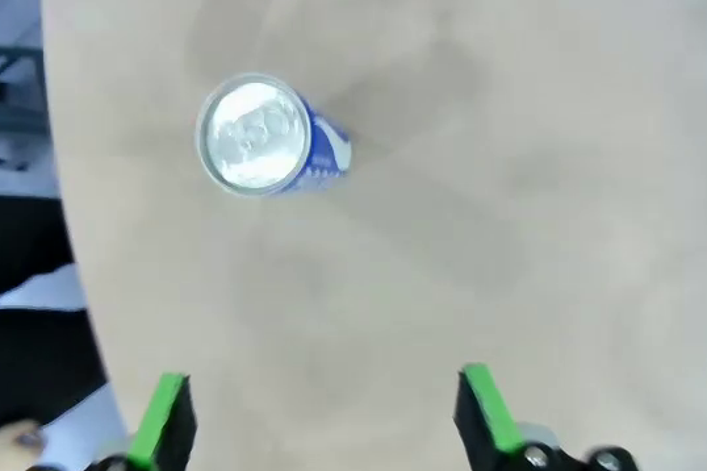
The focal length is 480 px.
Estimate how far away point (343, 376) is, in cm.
34.6
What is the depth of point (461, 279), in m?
0.320
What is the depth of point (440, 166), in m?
0.312
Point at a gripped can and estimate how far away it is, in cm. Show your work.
Location: (264, 142)
Edge pixels: (228, 190), (306, 102)
Apparent size = √((306 − 228)² + (190 − 102)²) = 118 px
Real size ≈ 5.1 cm
Distance from the camera = focal length × real size ÷ apparent size = 480 × 5.1 ÷ 118 = 20.7 cm
